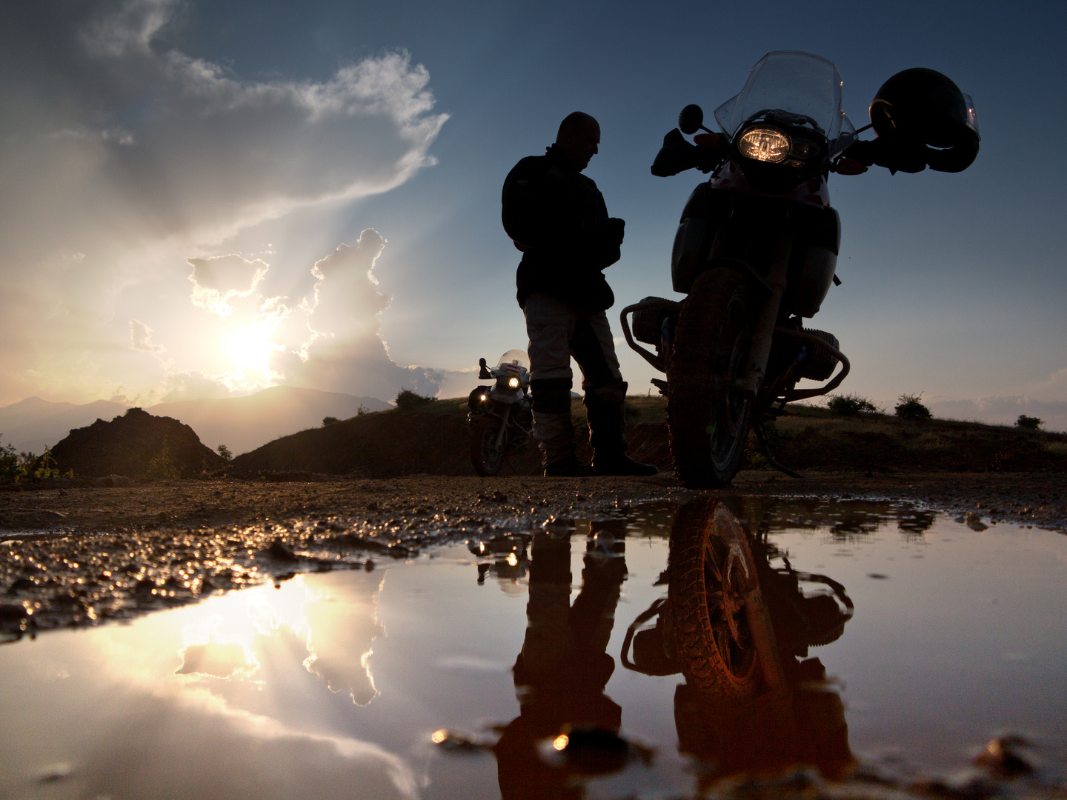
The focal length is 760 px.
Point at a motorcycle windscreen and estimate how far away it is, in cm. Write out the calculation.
Pixel: (792, 95)
Edges: (719, 106), (840, 101)
Span in pixels = sqrt((840 - 719)^2 + (106 - 101)^2) = 121 px
Real span: about 40.7 cm
Distance = focal length * real span / span in pixels = 760 * 40.7 / 121 = 255.6 cm
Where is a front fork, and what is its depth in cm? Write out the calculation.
Pixel: (765, 315)
Edges: (750, 399), (785, 232)
Span in pixels = sqrt((785 - 750)^2 + (399 - 232)^2) = 171 px
Real span: about 56.4 cm
Distance = focal length * real span / span in pixels = 760 * 56.4 / 171 = 250.7 cm
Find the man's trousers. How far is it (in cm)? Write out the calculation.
Pixel: (557, 378)
Edges: (555, 298), (600, 455)
Span in pixels = sqrt((600 - 555)^2 + (455 - 298)^2) = 163 px
Real span: about 72.5 cm
Distance = focal length * real span / span in pixels = 760 * 72.5 / 163 = 338.0 cm
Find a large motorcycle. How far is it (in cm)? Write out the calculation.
Pixel: (771, 244)
Edges: (676, 467), (906, 70)
Span in pixels = sqrt((906 - 676)^2 + (467 - 70)^2) = 459 px
Real span: about 154.2 cm
Distance = focal length * real span / span in pixels = 760 * 154.2 / 459 = 255.3 cm
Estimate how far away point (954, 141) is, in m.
2.513
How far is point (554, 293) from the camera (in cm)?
329.0
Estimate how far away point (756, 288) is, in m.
2.555
